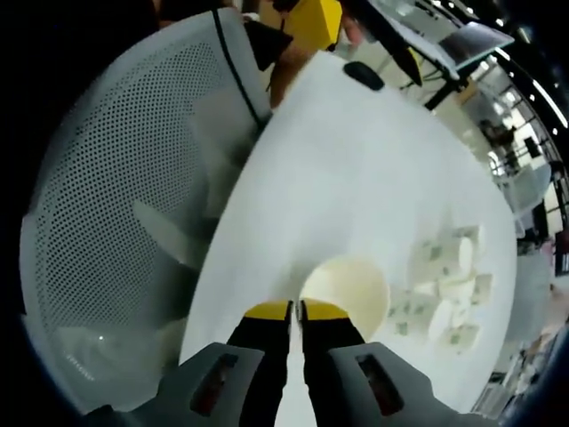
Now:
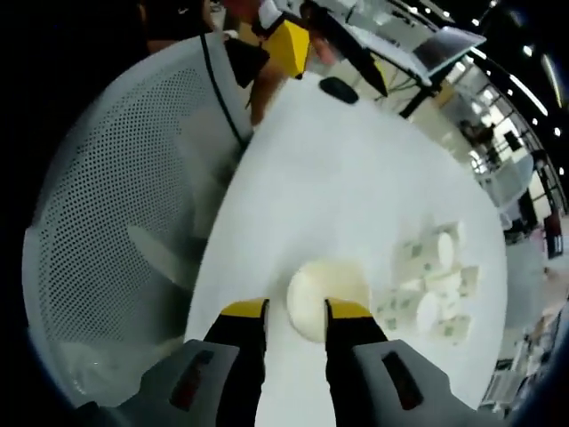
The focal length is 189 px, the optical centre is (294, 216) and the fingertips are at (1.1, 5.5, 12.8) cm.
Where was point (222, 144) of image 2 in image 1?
[239, 123]
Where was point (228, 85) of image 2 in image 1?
[244, 62]
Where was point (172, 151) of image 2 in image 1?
[183, 129]
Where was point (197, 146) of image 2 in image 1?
[212, 125]
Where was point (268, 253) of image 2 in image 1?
[282, 240]
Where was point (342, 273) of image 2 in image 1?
[358, 271]
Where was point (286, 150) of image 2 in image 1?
[307, 134]
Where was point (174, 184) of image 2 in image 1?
[185, 163]
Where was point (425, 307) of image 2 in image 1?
[439, 314]
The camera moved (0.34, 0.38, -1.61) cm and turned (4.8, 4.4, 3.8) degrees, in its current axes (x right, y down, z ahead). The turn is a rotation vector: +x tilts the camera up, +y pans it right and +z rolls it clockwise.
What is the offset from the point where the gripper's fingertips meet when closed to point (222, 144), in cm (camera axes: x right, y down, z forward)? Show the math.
Same point in image 1: (239, 123)
Lens distortion: too large to triangulate
Depth ≈ 21.9 cm
Right of the camera ≈ -9.2 cm
Down from the camera ≈ -9.3 cm
Offset = (right, down, depth) - fingertips = (-9.2, -9.3, 21.9) - (1.1, 5.5, 12.8) = (-10.3, -14.8, 9.1) cm
Between the fingers? no
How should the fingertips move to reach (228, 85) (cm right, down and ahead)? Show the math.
Same point in image 1: (244, 62)
Lens distortion: too large to triangulate
Depth ≈ 17.8 cm
Right of the camera ≈ -8.0 cm
Down from the camera ≈ -15.9 cm
Offset = (right, down, depth) - fingertips = (-8.0, -15.9, 17.8) - (1.1, 5.5, 12.8) = (-9.1, -21.4, 5.0) cm
Between the fingers? no
